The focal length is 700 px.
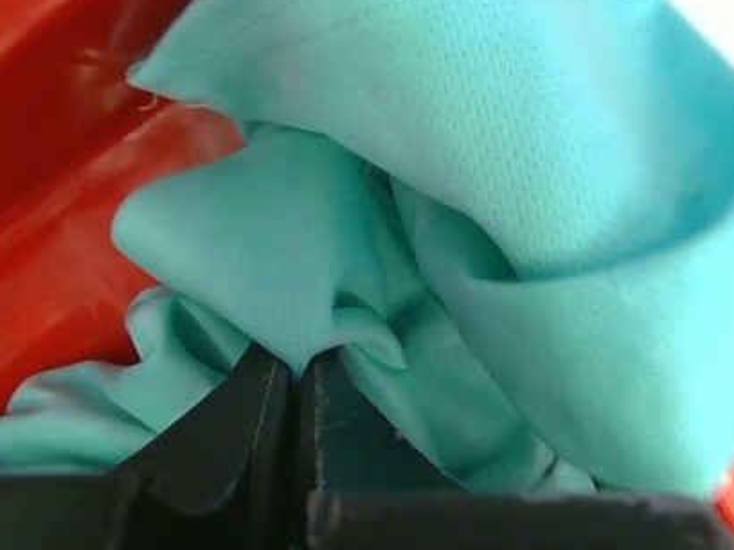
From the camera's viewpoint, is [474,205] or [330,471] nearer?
[330,471]

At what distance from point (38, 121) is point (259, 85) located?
4.9 cm

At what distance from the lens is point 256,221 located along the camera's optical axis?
0.129m

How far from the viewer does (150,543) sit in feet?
0.133

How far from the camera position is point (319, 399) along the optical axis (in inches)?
3.97

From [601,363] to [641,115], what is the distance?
0.117 ft

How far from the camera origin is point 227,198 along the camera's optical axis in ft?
0.437

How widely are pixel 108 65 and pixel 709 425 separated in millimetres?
120

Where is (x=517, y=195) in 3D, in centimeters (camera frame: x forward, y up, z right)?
(9.5, 1.1, 2.0)

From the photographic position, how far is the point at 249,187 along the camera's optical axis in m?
0.133

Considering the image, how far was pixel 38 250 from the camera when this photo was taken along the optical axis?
0.609 feet

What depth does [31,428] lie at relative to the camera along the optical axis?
175 mm

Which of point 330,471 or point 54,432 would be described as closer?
point 330,471

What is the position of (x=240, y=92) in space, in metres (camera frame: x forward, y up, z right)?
(0.125, 0.033, -0.023)

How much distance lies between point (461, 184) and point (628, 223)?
2.3cm

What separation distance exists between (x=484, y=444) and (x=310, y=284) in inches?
1.80

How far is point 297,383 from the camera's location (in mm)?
112

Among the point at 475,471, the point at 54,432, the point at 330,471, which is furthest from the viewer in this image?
the point at 54,432

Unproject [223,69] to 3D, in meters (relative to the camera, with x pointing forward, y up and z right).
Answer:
(0.121, 0.036, -0.025)

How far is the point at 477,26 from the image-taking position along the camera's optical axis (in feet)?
0.304

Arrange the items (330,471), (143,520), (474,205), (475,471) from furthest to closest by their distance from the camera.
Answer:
(475,471) → (474,205) → (330,471) → (143,520)

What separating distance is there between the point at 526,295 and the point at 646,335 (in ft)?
0.054

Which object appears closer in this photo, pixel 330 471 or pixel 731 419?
pixel 330 471
